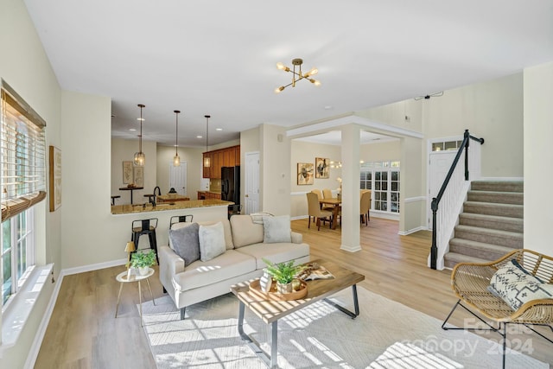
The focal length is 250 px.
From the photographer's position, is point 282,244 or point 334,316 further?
point 282,244

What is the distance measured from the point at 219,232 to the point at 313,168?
19.7 ft

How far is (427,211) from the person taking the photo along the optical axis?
6535 mm

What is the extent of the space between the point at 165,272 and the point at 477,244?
443 centimetres

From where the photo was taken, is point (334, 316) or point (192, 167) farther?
point (192, 167)

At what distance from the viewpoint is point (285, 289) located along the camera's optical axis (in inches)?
81.2

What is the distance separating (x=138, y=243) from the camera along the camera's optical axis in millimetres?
4227

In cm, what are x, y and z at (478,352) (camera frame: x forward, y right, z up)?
(204, 164, -136)

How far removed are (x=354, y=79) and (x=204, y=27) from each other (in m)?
1.89

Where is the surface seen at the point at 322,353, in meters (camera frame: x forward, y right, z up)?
(2.02, 0.37, -1.37)

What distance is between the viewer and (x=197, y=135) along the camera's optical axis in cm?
722

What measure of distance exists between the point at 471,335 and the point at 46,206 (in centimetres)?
431

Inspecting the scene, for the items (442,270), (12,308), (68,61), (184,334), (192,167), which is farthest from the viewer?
(192,167)

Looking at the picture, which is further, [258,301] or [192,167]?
[192,167]

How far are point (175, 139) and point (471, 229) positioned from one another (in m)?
7.72

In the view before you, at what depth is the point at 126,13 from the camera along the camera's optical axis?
1896 millimetres

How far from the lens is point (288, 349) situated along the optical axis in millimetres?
2078

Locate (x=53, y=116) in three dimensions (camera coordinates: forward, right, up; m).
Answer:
(2.97, -2.65, 0.81)

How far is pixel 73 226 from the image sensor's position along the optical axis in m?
3.60

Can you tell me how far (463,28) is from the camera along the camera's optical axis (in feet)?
6.82

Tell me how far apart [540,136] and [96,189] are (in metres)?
5.61

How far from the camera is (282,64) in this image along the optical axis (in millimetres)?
2689

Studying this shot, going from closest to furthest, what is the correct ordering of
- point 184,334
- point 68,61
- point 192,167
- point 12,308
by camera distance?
point 12,308
point 184,334
point 68,61
point 192,167
